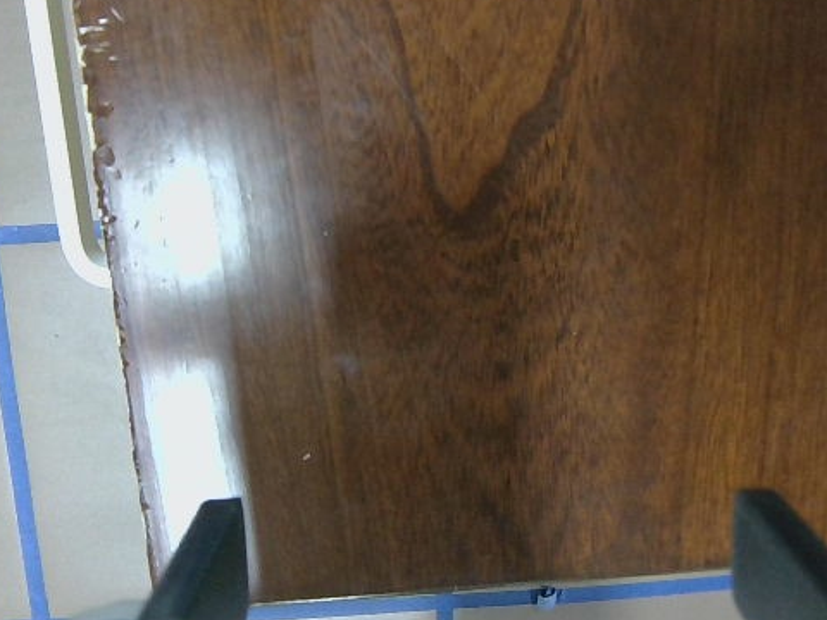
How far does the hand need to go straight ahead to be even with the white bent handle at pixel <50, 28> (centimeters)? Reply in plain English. Measured along the approach axis, the fingertips are short of the white bent handle at pixel <50, 28> by 12.2 cm.
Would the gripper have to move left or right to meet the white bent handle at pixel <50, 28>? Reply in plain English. Relative to my fingers, the white bent handle at pixel <50, 28> is on my left.
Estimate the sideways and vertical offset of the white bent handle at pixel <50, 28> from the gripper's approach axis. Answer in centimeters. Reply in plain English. To line the gripper up with the white bent handle at pixel <50, 28> in its own frame, it should move 13.9 cm left and 11.1 cm up.
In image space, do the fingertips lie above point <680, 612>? Yes.
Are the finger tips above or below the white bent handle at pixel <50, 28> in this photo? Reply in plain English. In the photo, the finger tips are below the white bent handle at pixel <50, 28>.
